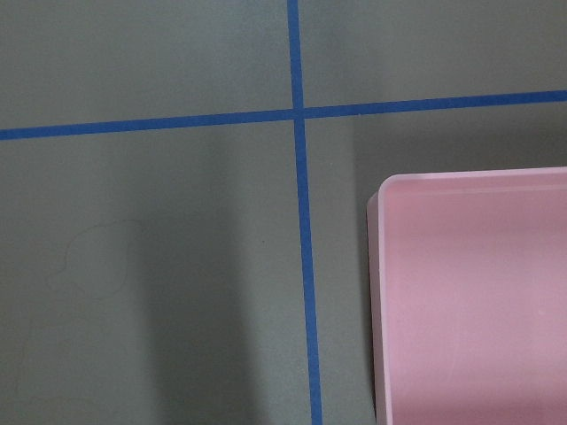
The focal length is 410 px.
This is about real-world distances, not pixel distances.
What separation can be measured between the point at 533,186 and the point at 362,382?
9.32 inches

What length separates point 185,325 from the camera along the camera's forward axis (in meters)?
0.384

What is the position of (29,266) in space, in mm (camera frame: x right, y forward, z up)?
(-242, 389, -53)

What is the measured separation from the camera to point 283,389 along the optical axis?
38.1 centimetres

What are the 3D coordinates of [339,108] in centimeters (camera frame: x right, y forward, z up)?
(5.1, 38.0, 9.5)

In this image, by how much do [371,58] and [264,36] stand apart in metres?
0.102

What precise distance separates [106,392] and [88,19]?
354 mm

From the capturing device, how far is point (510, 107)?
374mm

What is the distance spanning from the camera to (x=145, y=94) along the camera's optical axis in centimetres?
38.5

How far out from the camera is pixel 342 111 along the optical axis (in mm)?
379

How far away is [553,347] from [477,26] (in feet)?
0.987

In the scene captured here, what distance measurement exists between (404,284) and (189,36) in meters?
0.305

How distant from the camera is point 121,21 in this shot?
1.265 feet

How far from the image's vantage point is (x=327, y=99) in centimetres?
38.0

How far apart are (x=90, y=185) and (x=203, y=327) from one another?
0.560 ft

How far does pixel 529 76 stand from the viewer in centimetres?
37.4

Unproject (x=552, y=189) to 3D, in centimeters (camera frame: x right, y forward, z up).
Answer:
(24.2, 36.9, 1.9)

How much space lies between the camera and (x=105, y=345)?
386 millimetres
